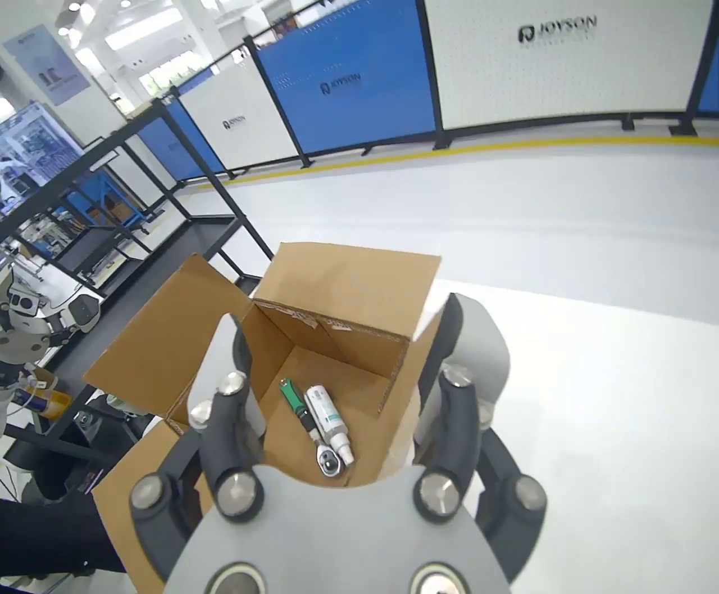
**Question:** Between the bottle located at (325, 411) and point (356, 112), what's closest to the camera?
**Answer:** The bottle located at (325, 411).

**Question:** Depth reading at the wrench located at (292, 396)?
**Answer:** 0.47m.

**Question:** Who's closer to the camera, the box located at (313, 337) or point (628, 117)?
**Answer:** The box located at (313, 337).

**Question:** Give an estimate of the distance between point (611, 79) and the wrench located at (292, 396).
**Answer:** 2.34m.

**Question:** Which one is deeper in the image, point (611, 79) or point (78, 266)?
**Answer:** Point (611, 79).

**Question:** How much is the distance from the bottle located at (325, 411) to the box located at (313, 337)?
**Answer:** 0.12m.

